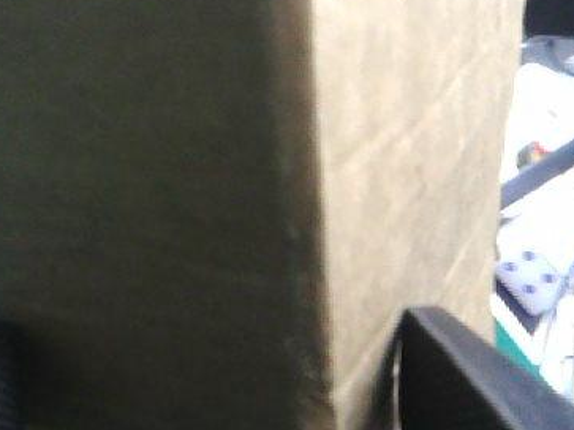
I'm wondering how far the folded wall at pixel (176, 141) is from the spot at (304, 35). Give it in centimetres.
1.9
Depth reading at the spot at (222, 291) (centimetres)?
9.4
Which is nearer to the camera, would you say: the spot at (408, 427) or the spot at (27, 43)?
spot at (27, 43)
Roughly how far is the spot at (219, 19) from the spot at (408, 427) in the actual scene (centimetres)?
6.9
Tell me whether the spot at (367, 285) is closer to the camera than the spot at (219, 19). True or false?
False
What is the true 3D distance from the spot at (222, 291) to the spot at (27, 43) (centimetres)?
3.8
